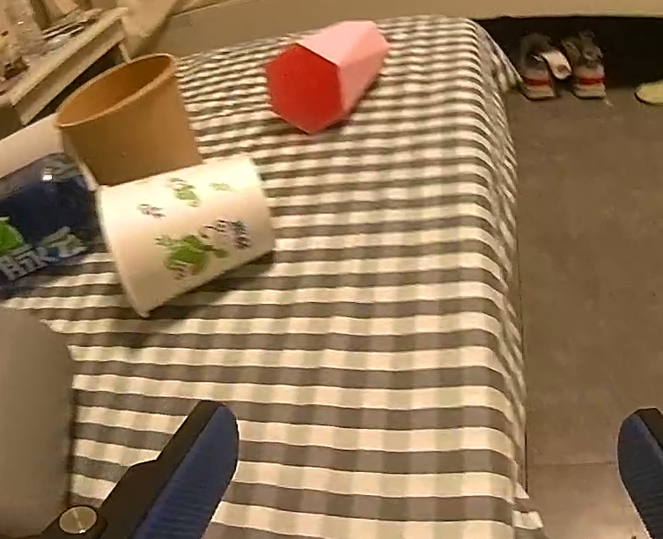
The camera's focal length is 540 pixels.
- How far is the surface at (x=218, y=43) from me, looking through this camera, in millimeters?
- It's roughly 1308 mm from the lens.
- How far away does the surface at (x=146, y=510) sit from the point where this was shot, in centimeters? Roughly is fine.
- 8 cm or so.
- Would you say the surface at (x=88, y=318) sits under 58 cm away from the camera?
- Yes
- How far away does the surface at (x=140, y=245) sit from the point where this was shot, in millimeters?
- The camera is 244 mm from the surface at (x=140, y=245).
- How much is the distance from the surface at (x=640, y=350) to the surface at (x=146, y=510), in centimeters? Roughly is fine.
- 83 cm or so.
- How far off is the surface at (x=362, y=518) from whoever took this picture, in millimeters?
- Roughly 180 mm.
